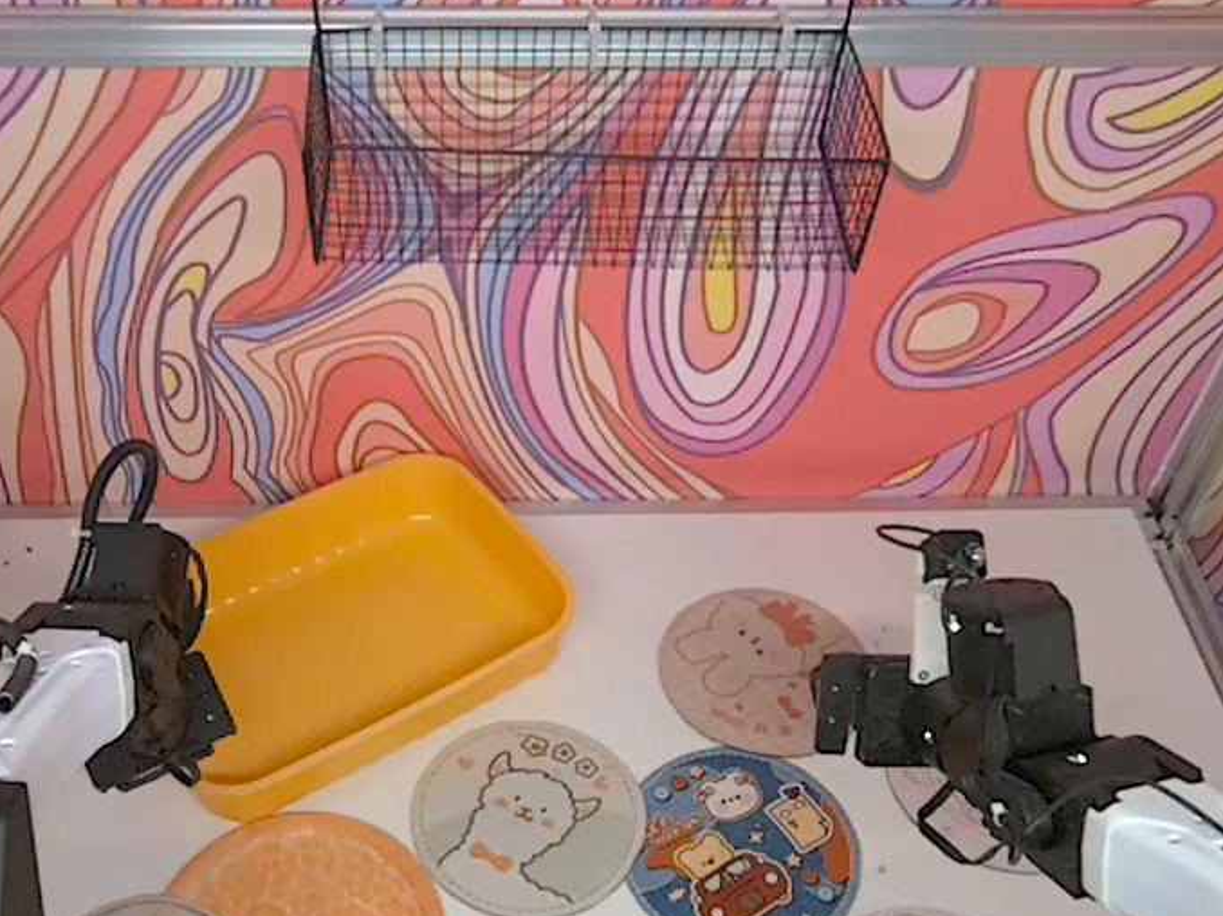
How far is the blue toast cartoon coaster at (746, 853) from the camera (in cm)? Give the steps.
Physical size ≈ 17.9 cm
Endpoints: (628, 853), (863, 853)
Size in pixels = 863 - 628 = 235 px
Focal length ≈ 1320 px
Depth = focal length × physical size / size in pixels = 1320 × 17.9 / 235 = 100.5 cm
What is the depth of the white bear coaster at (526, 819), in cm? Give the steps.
Physical size ≈ 18.2 cm
Endpoints: (408, 819), (644, 819)
Size in pixels = 644 - 408 = 236 px
Depth = focal length × physical size / size in pixels = 1320 × 18.2 / 236 = 101.8 cm
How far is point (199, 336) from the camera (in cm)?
112.8
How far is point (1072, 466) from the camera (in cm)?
125.1
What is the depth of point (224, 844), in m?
1.008
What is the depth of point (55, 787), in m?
0.629
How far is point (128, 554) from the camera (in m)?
0.809
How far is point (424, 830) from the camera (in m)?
1.012
